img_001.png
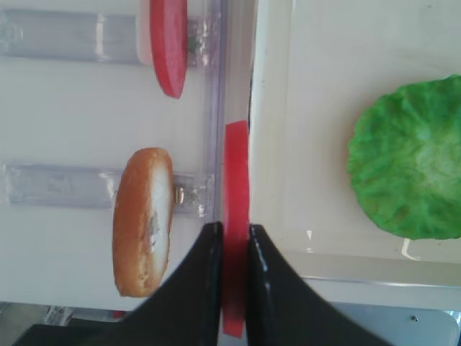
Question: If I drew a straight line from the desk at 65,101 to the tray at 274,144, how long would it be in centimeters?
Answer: roughly 16.2 cm

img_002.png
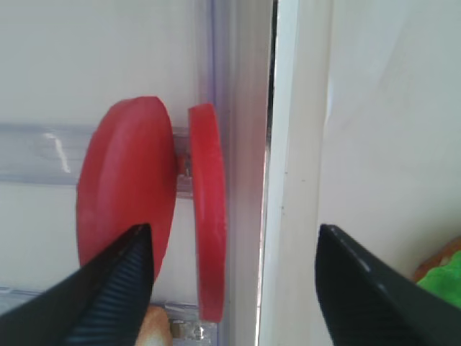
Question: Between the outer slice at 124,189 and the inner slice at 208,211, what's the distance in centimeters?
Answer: Around 3.1 cm, point to point.

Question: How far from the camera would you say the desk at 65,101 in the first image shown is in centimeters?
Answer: About 26.8 cm.

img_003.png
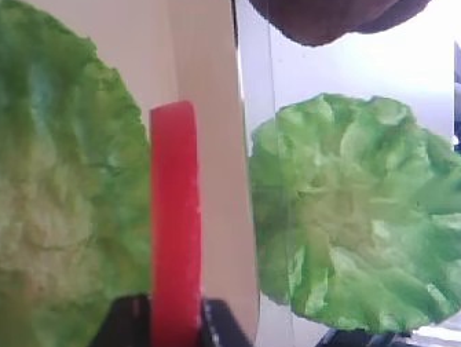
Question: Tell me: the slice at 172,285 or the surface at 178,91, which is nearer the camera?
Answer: the slice at 172,285

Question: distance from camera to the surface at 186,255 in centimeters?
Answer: Estimated at 10.7 cm.

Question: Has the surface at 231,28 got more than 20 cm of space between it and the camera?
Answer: yes

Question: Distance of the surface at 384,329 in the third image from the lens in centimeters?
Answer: 33.4 cm.

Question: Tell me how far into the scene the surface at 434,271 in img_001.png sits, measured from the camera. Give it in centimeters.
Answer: It's about 28.6 cm away.

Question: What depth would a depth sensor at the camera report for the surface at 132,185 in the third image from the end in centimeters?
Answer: Close to 19.2 cm.

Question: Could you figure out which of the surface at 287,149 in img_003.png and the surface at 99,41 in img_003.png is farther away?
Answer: It would be the surface at 287,149 in img_003.png.

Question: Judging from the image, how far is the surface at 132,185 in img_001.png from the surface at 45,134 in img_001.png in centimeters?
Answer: approx 12.6 cm

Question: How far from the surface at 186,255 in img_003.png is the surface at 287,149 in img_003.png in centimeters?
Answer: That's roughly 21.7 cm.

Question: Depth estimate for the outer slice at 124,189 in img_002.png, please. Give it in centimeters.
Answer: The camera is 11.4 cm from the outer slice at 124,189 in img_002.png.

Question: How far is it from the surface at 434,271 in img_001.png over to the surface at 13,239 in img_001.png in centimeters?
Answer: The distance is about 34.4 cm.

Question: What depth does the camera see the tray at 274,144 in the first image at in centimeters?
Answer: The tray at 274,144 in the first image sits about 27.4 cm away.

